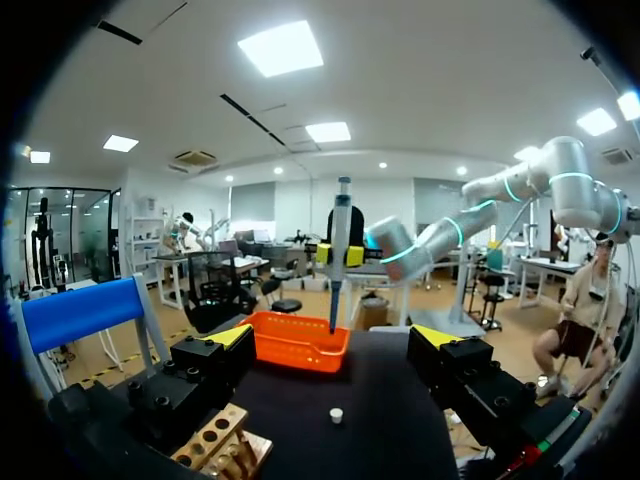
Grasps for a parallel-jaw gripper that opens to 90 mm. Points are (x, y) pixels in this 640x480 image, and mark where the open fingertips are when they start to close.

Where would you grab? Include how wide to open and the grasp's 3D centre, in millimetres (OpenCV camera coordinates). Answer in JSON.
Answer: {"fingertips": [[325, 418], [347, 419]], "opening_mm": 41, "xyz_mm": [12, 311, 298]}

